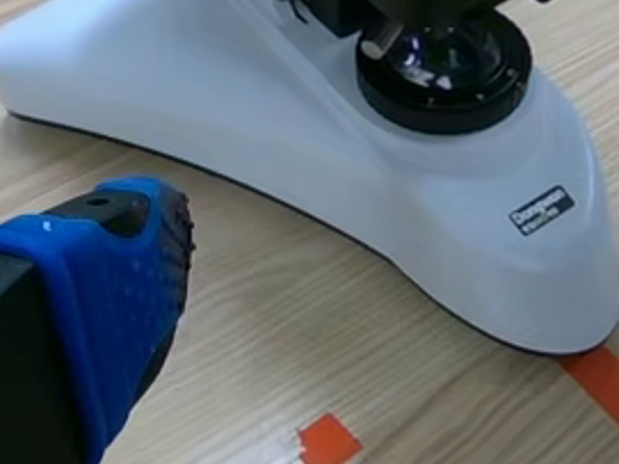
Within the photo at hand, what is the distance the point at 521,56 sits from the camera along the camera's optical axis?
1.068 ft

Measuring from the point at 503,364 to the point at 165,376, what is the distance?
0.13 m

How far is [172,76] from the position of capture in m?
0.38

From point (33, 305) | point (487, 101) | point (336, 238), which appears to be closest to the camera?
point (33, 305)

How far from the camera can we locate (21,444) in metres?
0.10

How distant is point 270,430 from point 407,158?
11.1 centimetres

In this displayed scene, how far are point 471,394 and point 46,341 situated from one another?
257mm

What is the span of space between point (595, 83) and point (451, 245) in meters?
0.17

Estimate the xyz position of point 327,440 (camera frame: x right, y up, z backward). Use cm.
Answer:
(0.7, -7.6, -32.9)

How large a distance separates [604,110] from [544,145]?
0.371ft

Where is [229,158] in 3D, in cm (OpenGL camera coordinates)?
(-3.2, 3.0, -37.6)

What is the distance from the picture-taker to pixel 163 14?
385 millimetres

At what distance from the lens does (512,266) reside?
1.011ft

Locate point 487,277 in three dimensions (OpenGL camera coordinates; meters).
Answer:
(0.063, -0.016, -0.314)

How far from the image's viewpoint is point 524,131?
0.32 metres

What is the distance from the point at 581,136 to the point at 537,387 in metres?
0.10

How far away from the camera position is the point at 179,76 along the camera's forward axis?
1.224 ft

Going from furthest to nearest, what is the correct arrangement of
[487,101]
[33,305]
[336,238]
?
[336,238], [487,101], [33,305]

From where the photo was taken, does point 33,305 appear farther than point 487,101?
No

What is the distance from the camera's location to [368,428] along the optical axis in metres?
0.33

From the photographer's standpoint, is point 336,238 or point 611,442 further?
point 336,238

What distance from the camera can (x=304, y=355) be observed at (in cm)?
35.1
